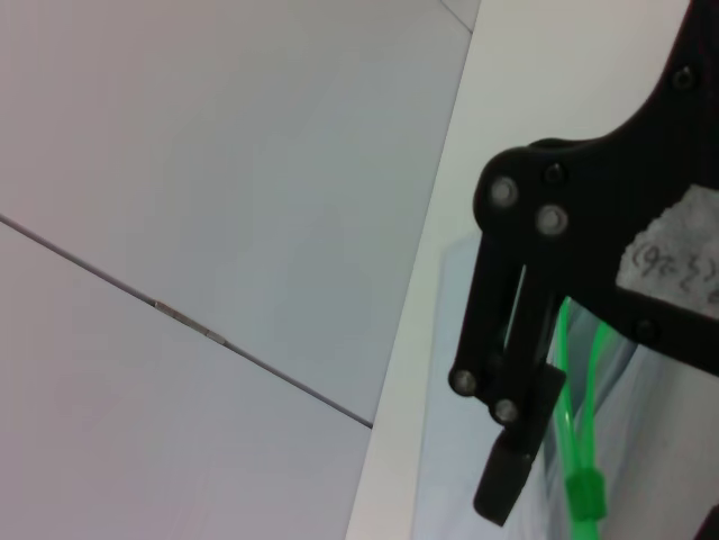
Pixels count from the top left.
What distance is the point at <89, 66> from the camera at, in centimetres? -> About 38.1 centimetres.
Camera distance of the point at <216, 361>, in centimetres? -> Depth: 39.8 centimetres.
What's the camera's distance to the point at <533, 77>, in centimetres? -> 54.7 centimetres.
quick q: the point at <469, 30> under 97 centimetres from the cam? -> yep
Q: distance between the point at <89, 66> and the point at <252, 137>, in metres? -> Approximately 0.107 metres.
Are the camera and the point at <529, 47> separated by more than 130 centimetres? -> nope
